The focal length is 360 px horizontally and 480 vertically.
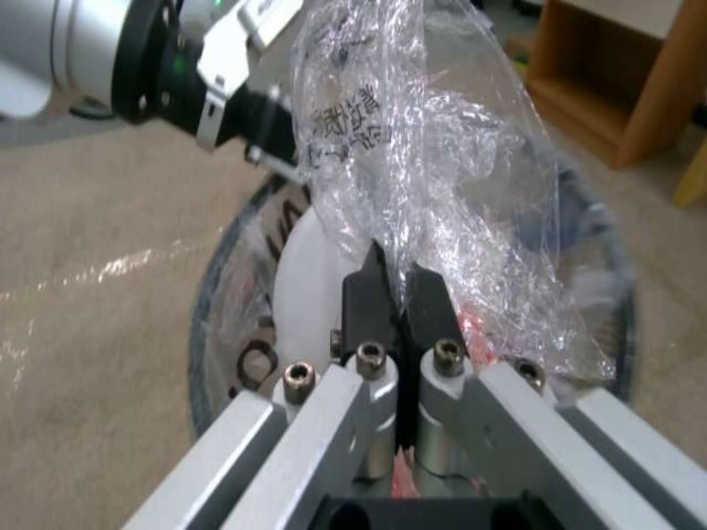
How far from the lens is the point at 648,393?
2.023ft

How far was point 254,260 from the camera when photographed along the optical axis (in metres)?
0.255

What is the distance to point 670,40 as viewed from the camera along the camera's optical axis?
0.913 metres

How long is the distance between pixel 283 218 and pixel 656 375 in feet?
2.390

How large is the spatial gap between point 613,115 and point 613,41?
266 millimetres

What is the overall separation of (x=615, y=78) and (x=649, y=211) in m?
0.522

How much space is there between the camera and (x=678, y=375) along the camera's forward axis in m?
0.643

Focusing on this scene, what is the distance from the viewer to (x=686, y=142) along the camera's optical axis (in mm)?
1181

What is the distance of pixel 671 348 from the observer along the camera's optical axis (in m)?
0.677

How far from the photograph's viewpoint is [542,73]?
1.291 meters

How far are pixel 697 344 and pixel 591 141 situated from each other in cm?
60.8

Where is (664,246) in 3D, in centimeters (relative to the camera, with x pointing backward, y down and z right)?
(-85.6, -3.8, 75.2)

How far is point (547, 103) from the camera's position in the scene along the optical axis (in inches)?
49.44

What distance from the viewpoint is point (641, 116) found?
99.7cm

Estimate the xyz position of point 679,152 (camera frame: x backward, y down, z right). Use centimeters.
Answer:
(-113.8, -27.6, 104.5)

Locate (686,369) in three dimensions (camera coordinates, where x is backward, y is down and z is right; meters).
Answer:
(-0.650, 0.140, 0.609)
